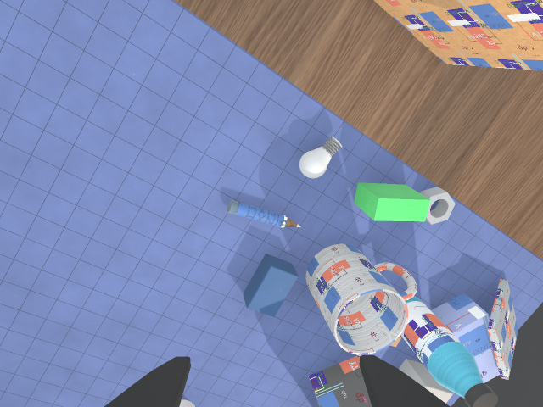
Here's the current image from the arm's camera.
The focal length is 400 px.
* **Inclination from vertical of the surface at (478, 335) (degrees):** 90
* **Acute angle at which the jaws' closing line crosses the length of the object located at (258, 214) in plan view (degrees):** 22
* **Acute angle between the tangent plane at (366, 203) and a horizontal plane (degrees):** 90
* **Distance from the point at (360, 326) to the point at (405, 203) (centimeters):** 16
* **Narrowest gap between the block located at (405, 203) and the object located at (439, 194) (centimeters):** 2
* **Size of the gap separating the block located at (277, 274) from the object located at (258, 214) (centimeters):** 4
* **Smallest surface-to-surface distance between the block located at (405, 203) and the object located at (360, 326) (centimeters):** 5
